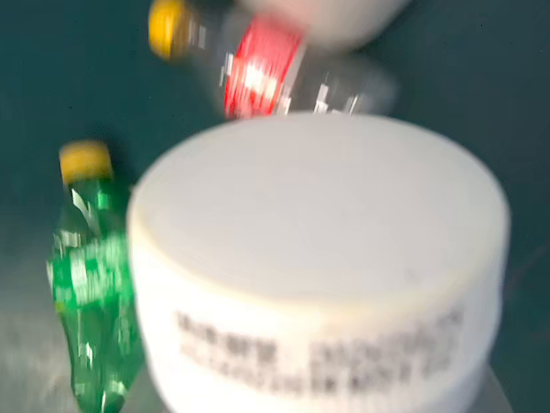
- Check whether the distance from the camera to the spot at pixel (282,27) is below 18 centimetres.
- no
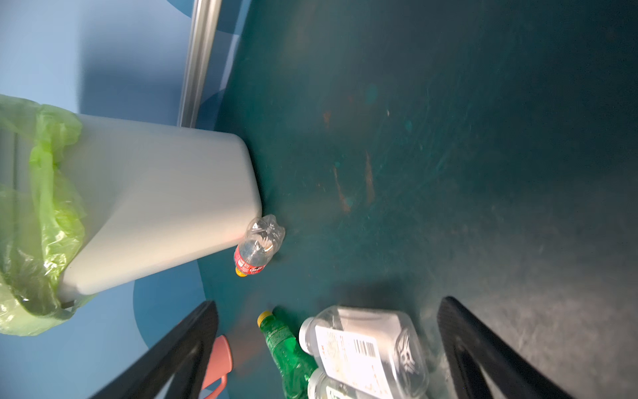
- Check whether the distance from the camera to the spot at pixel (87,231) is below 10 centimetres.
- no
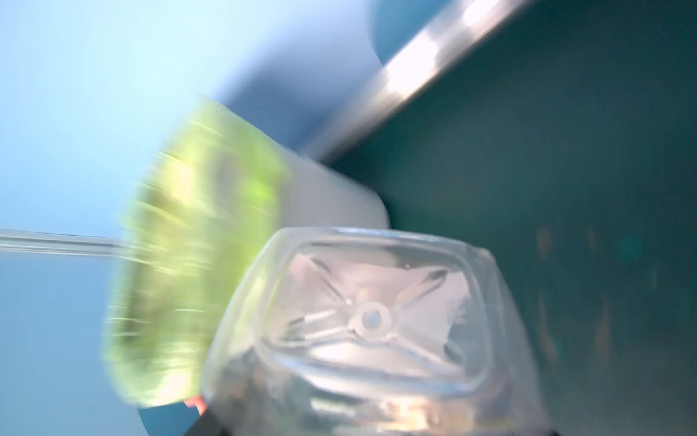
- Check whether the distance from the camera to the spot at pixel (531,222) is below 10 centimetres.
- no
